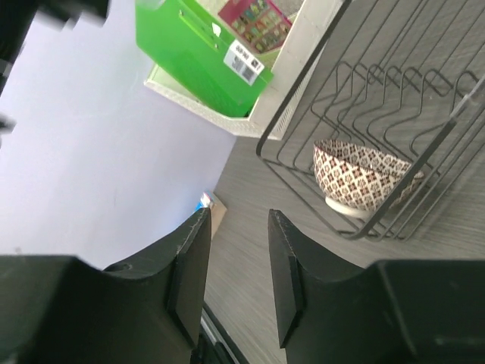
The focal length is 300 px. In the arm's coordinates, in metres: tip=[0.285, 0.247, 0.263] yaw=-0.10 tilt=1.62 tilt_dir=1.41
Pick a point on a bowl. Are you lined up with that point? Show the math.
Bowl: at (356, 176)
Spot straight below the gripper: (464, 323)
Error right in the picture ≈ 0.008 m (as if seen from straight overhead; perspective puts the point's pixel left of the landing spot)
Error up in the picture ≈ 0.102 m
Picture right, in the arm's axes = (cos(yaw), sin(yaw)) = (cos(-0.10), sin(-0.10)) = (0.995, -0.100)
Picture up, in the arm's axes = (-sin(yaw), cos(yaw)) = (0.100, 0.995)
Move = error right × picture right + error up × picture up = 0.008 × (0.995, -0.100) + 0.102 × (0.100, 0.995) = (0.018, 0.101) m
Target = tip + move = (0.285, 0.247) + (0.018, 0.101) = (0.303, 0.348) m
Distance to move = √(0.018² + 0.101²) = 0.103 m
Lined up (within 0.02 m)? 0.103 ≥ 0.02, so no
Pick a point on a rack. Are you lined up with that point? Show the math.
Rack: at (402, 94)
Spot straight below the gripper: (464, 323)
Error right in the picture ≈ 0.066 m (as if seen from straight overhead; perspective puts the point's pixel left of the landing spot)
Error up in the picture ≈ 0.273 m
Picture right, in the arm's axes = (cos(yaw), sin(yaw)) = (cos(-0.10), sin(-0.10)) = (0.995, -0.100)
Picture up, in the arm's axes = (-sin(yaw), cos(yaw)) = (0.100, 0.995)
Move = error right × picture right + error up × picture up = 0.066 × (0.995, -0.100) + 0.273 × (0.100, 0.995) = (0.093, 0.265) m
Target = tip + move = (0.285, 0.247) + (0.093, 0.265) = (0.378, 0.512) m
Distance to move = √(0.093² + 0.265²) = 0.281 m
Lined up (within 0.02 m)? 0.281 ≥ 0.02, so no
